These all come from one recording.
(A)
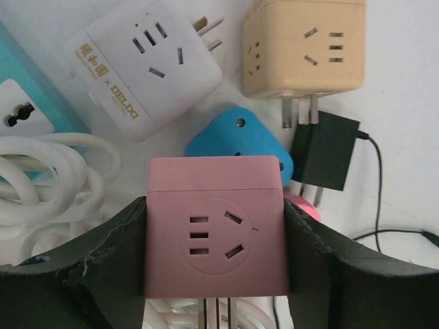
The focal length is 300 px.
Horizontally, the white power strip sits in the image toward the left.
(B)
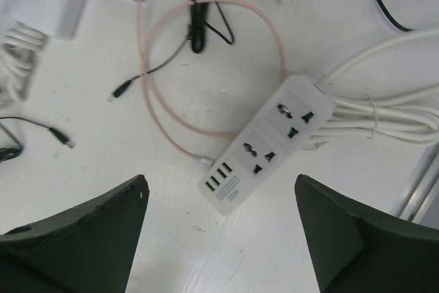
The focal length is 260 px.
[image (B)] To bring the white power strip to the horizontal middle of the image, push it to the left.
